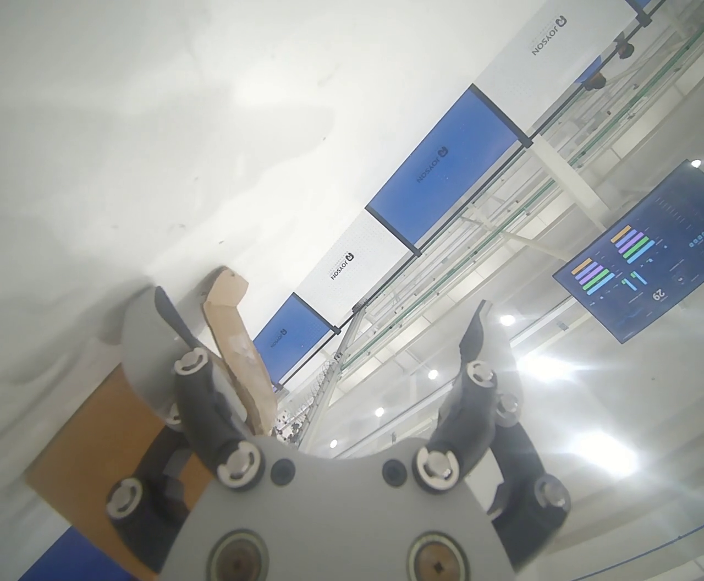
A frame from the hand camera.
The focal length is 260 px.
Operator: Estimate how far the surface at (368, 347) lies from the surface at (435, 253) in the physical scene.
Robot: 2.74 m
Operator: Camera distance of the surface at (176, 151)?
Robot: 0.06 m
Operator: What is the depth value of the surface at (435, 253)?
Robot: 5.80 m
